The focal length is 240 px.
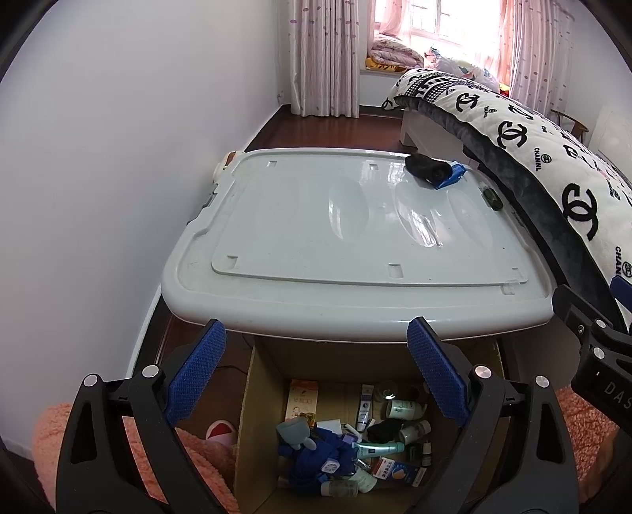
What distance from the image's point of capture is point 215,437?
1.252ft

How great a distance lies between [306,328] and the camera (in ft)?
0.842

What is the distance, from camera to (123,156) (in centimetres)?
38.9

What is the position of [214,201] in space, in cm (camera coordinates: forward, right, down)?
(40.4, -18.7, -10.2)

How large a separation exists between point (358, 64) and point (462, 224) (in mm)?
1796

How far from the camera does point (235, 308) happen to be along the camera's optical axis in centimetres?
26.7

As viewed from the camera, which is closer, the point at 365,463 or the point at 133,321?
the point at 365,463

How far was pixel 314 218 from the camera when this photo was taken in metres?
0.377

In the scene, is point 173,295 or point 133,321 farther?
point 133,321

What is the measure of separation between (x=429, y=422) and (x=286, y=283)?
18.23 inches

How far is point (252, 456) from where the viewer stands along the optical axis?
0.231 m

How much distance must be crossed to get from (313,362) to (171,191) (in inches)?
24.24

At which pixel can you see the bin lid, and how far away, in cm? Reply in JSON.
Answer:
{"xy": [316, 221], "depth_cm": 37.1}

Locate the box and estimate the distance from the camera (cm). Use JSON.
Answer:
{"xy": [252, 426], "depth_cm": 25.1}

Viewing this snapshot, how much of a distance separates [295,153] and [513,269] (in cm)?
50.5

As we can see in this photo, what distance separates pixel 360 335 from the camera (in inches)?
9.94

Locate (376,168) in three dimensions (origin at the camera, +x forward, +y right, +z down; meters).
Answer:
(0.485, 0.125, -0.189)

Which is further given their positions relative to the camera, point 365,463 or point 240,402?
point 240,402

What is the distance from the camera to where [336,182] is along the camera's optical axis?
44.6 centimetres
